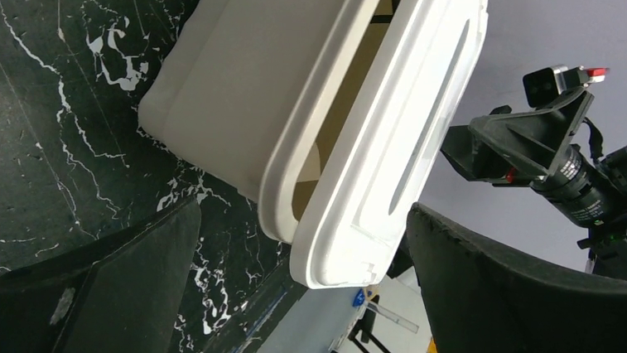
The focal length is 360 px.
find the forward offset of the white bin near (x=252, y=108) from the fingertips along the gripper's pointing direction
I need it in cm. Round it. 5 centimeters
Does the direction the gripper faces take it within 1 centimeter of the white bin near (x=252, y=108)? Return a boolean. False
